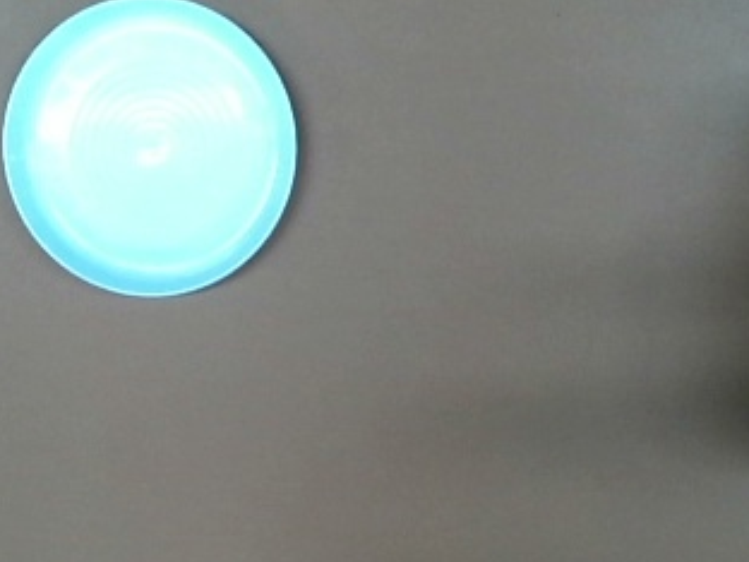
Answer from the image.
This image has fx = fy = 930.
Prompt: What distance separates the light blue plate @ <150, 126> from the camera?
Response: 588 mm.

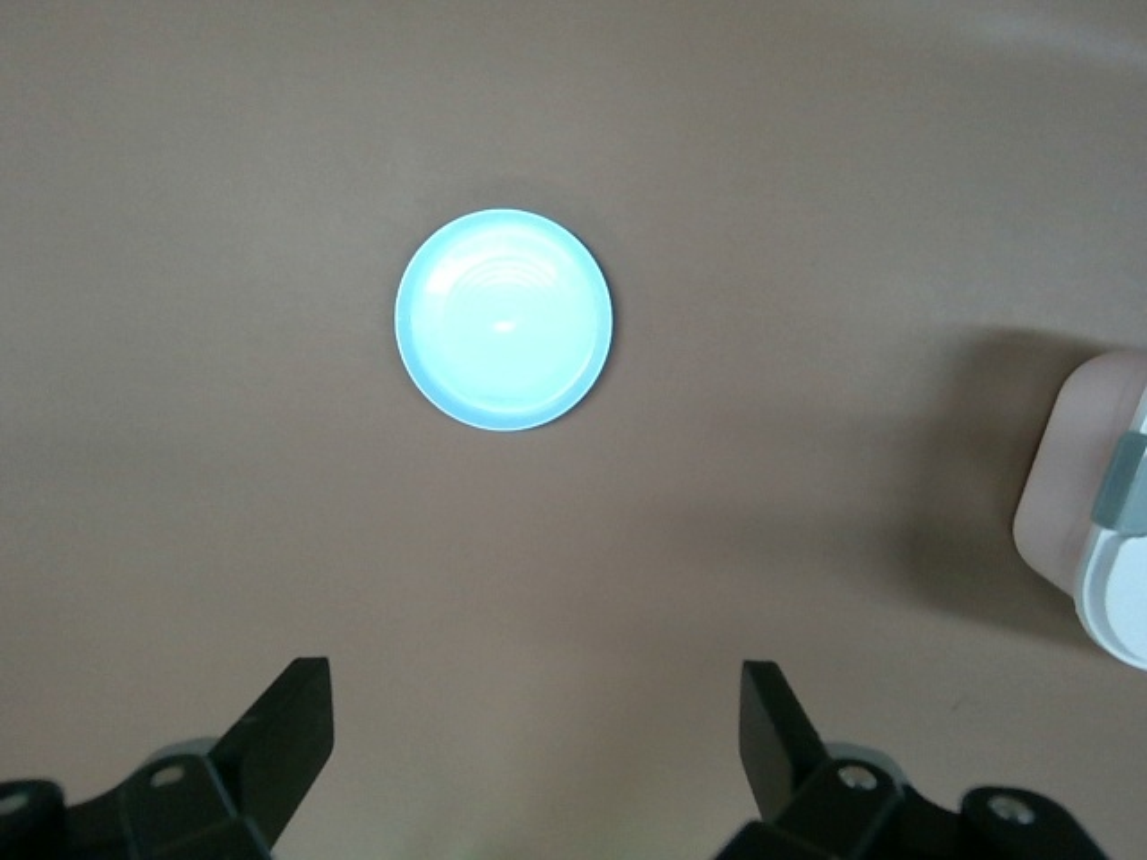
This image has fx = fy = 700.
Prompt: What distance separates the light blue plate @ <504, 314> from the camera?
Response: 597 mm.

